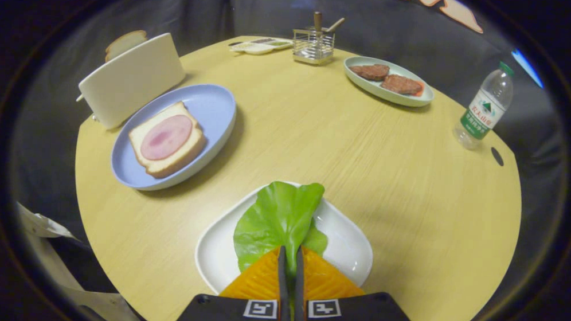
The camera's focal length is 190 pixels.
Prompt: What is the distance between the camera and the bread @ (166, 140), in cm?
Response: 21.1 centimeters

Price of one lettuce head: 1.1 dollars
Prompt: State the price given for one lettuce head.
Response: One lettuce head costs 1.1 dollars.

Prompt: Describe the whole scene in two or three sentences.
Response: A rounded, light wooden table holds a white toaster with bread in it, a blue plate with a slice of bread topped with a round pink slice of meat, and another plate with browned patties. A clear plastic bottle with a green cap stands on the right, and a wire holder with utensils sits toward the back. In front, a gripper with orange fingers is at a white plate of green lettuce leaves.

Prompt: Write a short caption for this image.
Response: Gripper picking up lettuce for a sandwich

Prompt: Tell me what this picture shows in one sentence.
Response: A gripper reaches toward green lettuce leaves on a white plate, on a light wooden table set with sandwich ingredients, a toaster and a bottle.

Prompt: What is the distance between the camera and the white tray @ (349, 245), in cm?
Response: 14.6 centimeters

